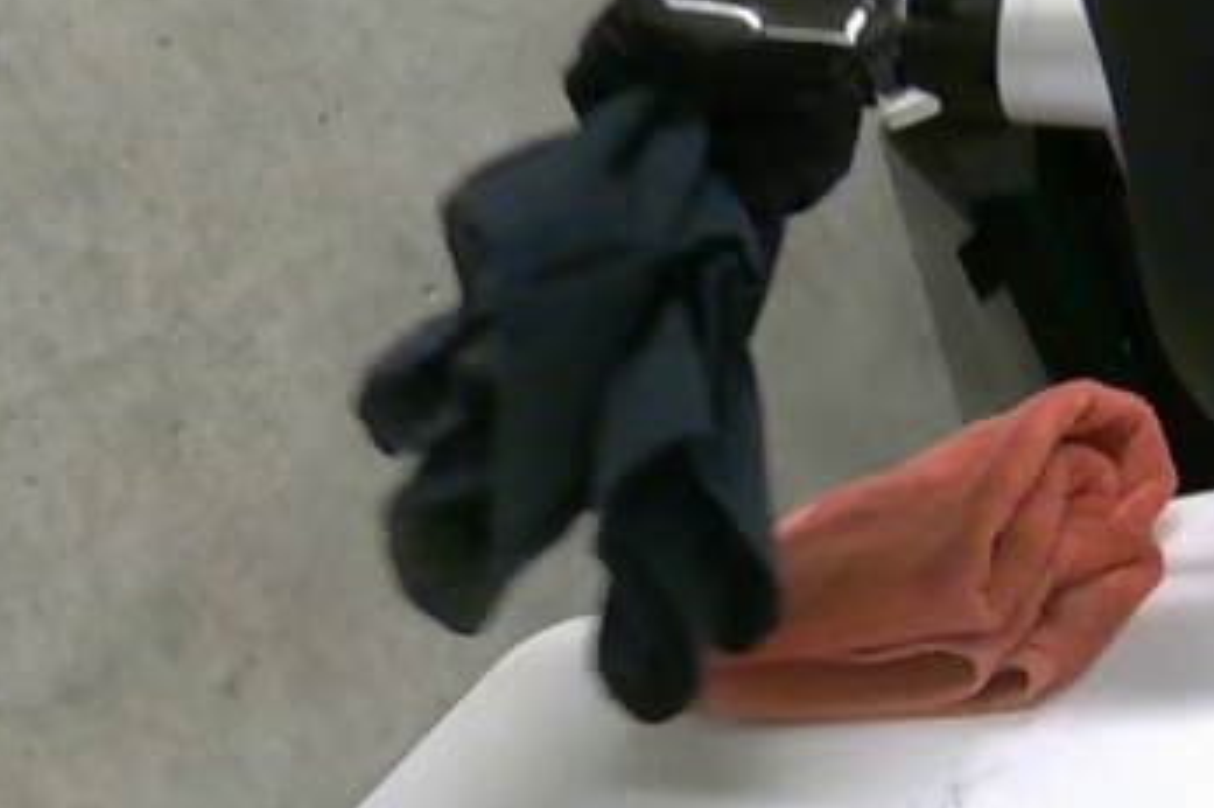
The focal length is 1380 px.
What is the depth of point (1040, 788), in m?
0.525
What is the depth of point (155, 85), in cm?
85.6
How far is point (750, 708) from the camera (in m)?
0.671
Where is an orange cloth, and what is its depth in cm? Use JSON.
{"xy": [953, 571], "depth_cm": 58.0}
